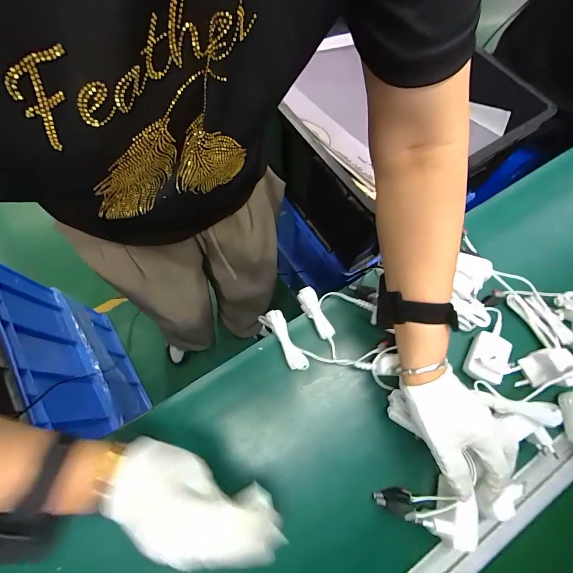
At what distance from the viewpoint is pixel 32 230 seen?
64.1 cm

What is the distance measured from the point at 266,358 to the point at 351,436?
0.468 ft

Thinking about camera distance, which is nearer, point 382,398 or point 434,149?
point 434,149

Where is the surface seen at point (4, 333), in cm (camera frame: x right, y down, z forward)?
(-56.8, 9.5, 59.7)

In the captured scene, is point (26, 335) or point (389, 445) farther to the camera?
point (26, 335)

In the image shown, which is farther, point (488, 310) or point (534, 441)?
point (488, 310)

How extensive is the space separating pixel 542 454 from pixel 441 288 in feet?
0.856

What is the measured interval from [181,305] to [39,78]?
581 mm

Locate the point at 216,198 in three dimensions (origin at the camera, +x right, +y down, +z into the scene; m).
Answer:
(-0.114, -0.144, 0.487)

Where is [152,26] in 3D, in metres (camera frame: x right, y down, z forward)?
(-0.068, -0.132, 0.151)

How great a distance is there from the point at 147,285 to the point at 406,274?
1.546 feet

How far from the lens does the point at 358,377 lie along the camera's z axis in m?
0.383

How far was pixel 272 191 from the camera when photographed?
21.04 inches

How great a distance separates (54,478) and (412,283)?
345 millimetres

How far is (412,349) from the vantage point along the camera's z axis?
0.302 meters

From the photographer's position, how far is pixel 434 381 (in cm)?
30.2

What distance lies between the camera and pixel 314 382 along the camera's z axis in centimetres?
39.0

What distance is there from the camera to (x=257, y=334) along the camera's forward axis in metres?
1.118

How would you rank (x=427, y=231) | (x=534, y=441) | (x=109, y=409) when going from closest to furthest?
(x=427, y=231), (x=534, y=441), (x=109, y=409)

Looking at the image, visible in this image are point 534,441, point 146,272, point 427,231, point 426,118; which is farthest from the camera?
point 146,272

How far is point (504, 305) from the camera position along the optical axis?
1.377 feet

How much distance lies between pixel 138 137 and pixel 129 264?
366 millimetres

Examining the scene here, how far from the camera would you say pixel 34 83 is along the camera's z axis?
0.463 ft
